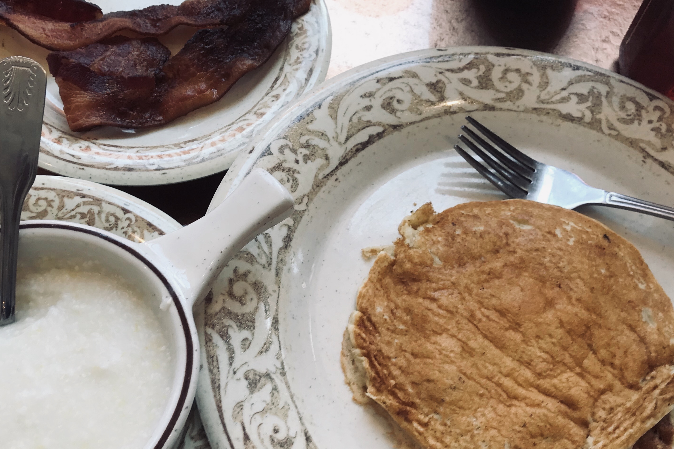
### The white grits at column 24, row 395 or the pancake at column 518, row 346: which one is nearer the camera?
The white grits

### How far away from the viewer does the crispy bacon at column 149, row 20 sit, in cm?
Approx. 39.7 centimetres

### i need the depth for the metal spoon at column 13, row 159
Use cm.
Approx. 28.6 centimetres

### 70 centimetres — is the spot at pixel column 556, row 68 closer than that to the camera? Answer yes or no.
Yes

